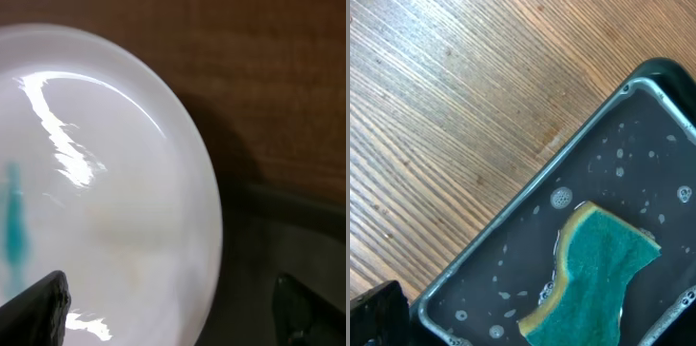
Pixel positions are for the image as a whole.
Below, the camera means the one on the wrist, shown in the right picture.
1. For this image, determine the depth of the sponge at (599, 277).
246 millimeters
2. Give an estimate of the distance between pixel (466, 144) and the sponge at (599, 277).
139 millimeters
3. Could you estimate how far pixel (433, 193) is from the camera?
265 millimeters
